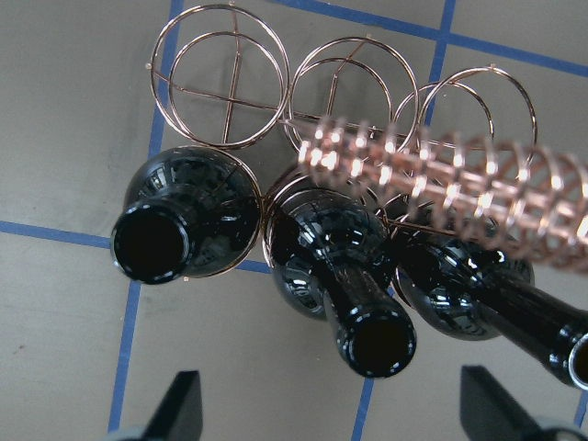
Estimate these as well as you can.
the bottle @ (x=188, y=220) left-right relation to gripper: left
